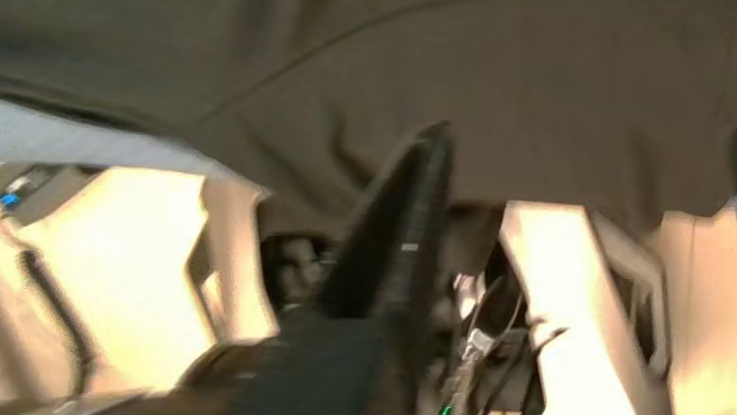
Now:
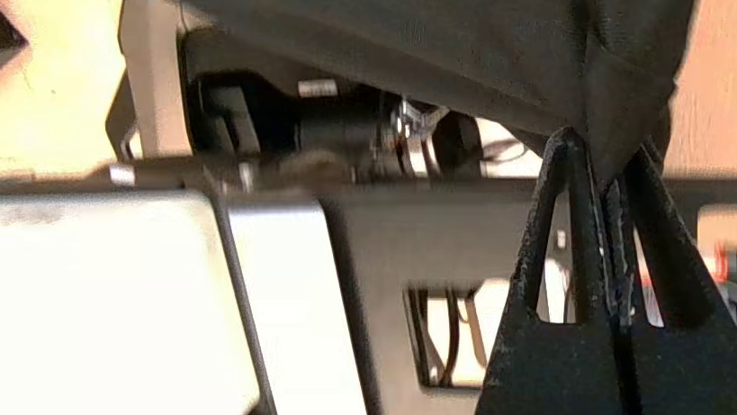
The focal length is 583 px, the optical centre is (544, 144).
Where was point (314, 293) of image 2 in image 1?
out of view
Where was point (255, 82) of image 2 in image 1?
[321, 239]
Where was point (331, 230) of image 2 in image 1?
out of view
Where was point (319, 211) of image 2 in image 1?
out of view
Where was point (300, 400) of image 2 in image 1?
out of view
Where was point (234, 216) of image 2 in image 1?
out of view
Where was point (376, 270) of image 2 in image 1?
out of view
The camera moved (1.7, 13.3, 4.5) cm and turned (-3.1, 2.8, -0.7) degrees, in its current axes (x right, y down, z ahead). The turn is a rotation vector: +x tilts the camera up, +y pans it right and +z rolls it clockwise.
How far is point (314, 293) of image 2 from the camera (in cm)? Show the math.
In image 1: out of view, so can't triangulate
Estimated depth ≈ 27.9 cm
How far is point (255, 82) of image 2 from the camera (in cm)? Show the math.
In image 1: (321, 239)
Lens distortion: small
Corrected for the turn = (321, 239) rotated by (3.1, -2.8, 0.7) degrees = (288, 206)
Shift in y = 206 - 82 = 124 px
Pixels from centre = 206 - 144 = 62 px
Depth = (focal length · move down - pixels from centre · move ahead) / shift = (583 · 13.3 - 62 · 4.5) / 124 = (7753.9 - 279) / 124 = 7474.9 / 124 = 60.3 cm
